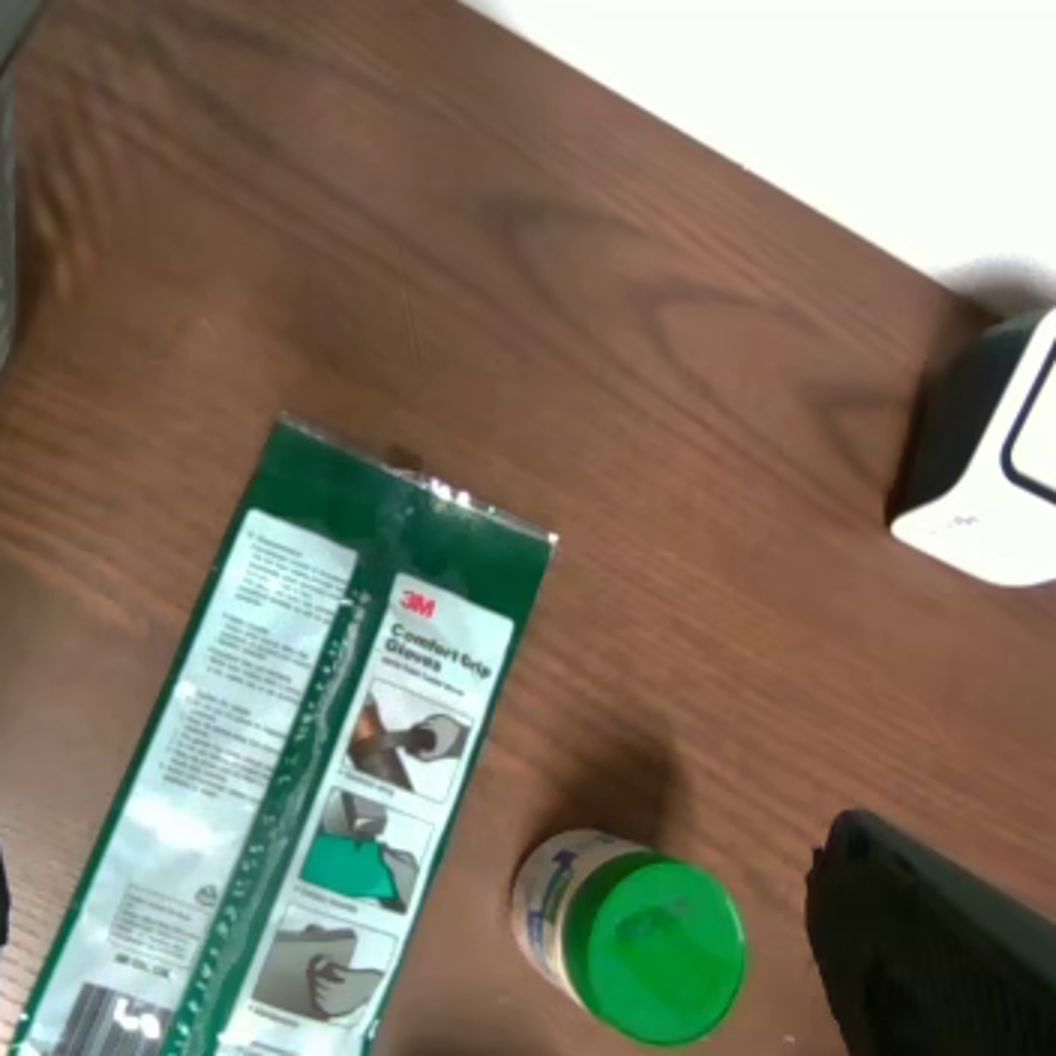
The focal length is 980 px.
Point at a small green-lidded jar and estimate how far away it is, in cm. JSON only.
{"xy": [628, 925], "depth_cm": 35.8}
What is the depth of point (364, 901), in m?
0.400
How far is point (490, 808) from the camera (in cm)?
43.5
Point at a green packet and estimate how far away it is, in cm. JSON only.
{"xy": [268, 850], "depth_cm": 39.5}
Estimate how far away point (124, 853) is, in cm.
38.6
